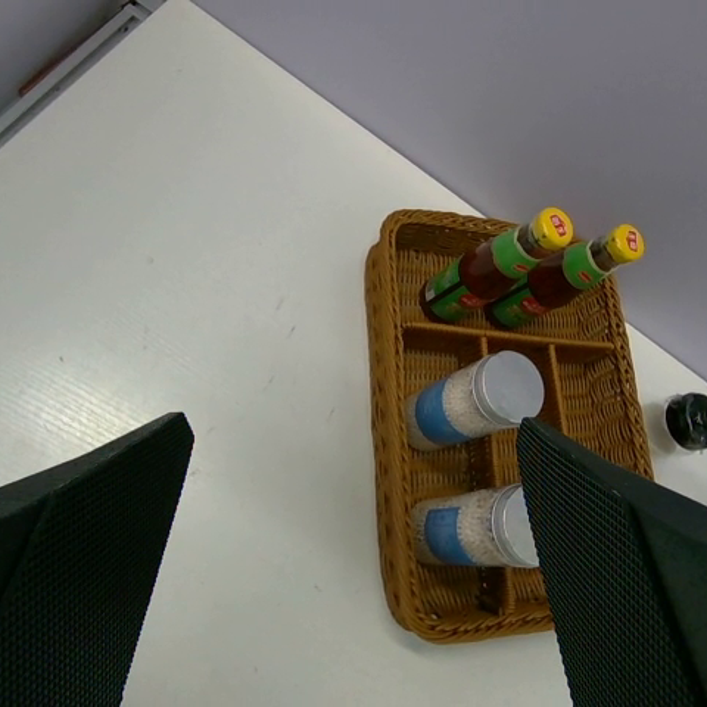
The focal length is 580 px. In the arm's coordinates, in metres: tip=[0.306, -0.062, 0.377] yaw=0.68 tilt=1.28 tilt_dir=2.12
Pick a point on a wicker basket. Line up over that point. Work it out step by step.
Wicker basket: pixel (452, 604)
Spot straight below the gripper: (190, 527)
Error right in the picture ≈ 0.237 m
Error up in the picture ≈ -0.058 m
Picture right, in the arm's axes = (cos(yaw), sin(yaw)) = (cos(0.68), sin(0.68)) = (0.778, 0.629)
Picture up, in the arm's axes = (-sin(yaw), cos(yaw)) = (-0.629, 0.778)
Move = error right * picture right + error up * picture up = 0.237 * (0.778, 0.629) + (-0.058) * (-0.629, 0.778) = (0.221, 0.104) m
Goal = tip + move = (0.306, -0.062) + (0.221, 0.104) = (0.527, 0.042) m
Length of the move = sqrt(0.221^2 + 0.104^2) = 0.244 m
Lined up already (within 0.02 m)? 0.244 >= 0.02, so no
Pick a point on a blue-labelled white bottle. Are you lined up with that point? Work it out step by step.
Blue-labelled white bottle: pixel (485, 398)
Spot straight below the gripper: (190, 527)
Error right in the picture ≈ 0.184 m
Error up in the picture ≈ 0.089 m
Picture right, in the arm's axes = (cos(yaw), sin(yaw)) = (cos(0.68), sin(0.68)) = (0.778, 0.629)
Picture up, in the arm's axes = (-sin(yaw), cos(yaw)) = (-0.629, 0.778)
Move = error right * picture right + error up * picture up = 0.184 * (0.778, 0.629) + 0.089 * (-0.629, 0.778) = (0.087, 0.185) m
Goal = tip + move = (0.306, -0.062) + (0.087, 0.185) = (0.393, 0.123) m
Length of the move = sqrt(0.087^2 + 0.185^2) = 0.204 m
Lined up (within 0.02 m)? 0.204 >= 0.02, so no
